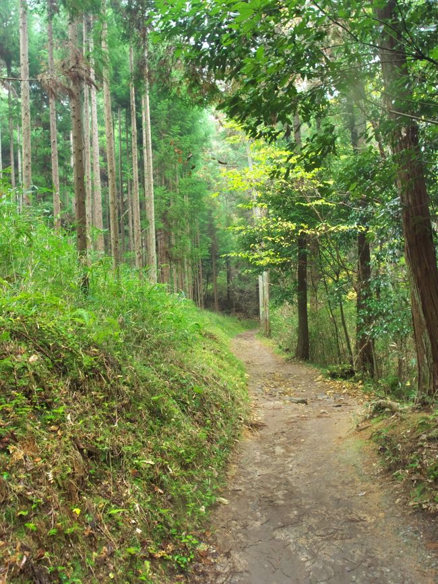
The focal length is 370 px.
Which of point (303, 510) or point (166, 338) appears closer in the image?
point (303, 510)

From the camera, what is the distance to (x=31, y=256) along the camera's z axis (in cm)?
448

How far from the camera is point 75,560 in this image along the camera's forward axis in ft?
7.16

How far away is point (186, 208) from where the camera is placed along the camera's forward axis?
61.0 ft

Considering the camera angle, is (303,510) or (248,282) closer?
(303,510)

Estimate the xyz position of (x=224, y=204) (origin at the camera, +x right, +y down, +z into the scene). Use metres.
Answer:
(0.47, -8.09, 34.72)

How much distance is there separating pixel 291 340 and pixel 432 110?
13.9 metres

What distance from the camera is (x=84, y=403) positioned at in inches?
129

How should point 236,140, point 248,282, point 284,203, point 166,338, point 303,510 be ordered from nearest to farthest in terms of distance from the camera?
point 303,510 < point 166,338 < point 284,203 < point 236,140 < point 248,282

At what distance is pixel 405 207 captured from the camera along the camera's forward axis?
461cm

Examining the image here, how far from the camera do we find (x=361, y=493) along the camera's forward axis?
3.85 metres

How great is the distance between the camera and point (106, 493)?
109 inches

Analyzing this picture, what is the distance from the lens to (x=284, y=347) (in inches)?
675

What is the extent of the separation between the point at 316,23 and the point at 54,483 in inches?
141

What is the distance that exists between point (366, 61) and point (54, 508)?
188 inches

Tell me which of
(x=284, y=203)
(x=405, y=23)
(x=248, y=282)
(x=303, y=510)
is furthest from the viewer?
(x=248, y=282)

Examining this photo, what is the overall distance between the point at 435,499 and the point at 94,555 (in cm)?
286

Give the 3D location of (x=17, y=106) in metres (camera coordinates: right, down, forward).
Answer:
(-11.40, -10.49, 21.16)

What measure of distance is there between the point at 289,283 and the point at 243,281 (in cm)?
2236

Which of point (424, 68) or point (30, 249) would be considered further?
point (30, 249)

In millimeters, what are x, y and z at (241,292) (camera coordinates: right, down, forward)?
(2483, 37, 41188)

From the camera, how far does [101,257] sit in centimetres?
638

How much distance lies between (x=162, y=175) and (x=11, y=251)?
16.9 metres
